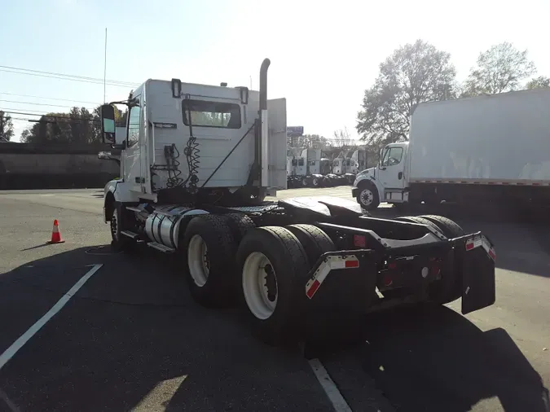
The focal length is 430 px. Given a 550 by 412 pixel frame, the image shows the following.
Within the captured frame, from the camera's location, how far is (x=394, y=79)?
51094 millimetres

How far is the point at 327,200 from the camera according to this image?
5.61 m

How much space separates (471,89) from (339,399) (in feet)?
181

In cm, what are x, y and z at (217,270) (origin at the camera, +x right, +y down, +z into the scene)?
(-65, 73, 490)

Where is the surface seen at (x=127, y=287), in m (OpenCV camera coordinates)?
(-2.10, 1.17, 6.18)

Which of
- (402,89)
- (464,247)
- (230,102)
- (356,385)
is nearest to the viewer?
(356,385)

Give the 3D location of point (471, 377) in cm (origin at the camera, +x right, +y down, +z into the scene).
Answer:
(156, 136, 344)

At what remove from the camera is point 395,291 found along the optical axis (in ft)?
15.5

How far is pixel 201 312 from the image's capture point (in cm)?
511

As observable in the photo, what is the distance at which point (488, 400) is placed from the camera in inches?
122

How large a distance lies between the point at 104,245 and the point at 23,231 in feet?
12.0

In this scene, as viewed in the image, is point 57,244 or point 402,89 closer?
point 57,244

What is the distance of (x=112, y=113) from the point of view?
8203mm

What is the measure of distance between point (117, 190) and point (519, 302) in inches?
285

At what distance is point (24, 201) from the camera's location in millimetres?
23312

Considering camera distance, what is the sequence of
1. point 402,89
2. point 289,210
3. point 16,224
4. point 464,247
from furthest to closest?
point 402,89 > point 16,224 > point 289,210 > point 464,247

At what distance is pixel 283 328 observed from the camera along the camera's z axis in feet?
12.4

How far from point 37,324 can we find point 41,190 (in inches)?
1391

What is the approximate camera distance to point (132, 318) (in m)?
4.88

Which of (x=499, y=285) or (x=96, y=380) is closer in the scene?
(x=96, y=380)

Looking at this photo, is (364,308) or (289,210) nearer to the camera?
(364,308)

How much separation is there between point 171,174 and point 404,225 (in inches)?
162

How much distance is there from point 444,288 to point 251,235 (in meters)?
2.06
